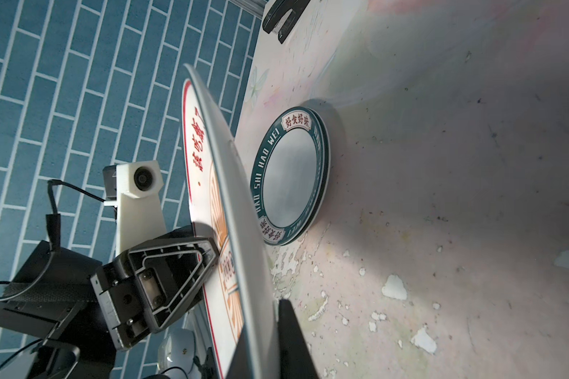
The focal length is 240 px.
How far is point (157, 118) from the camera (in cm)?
59.6
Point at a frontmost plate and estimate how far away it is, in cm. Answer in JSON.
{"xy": [292, 159], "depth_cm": 35.3}
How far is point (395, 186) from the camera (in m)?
0.21
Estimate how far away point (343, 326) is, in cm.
23.1
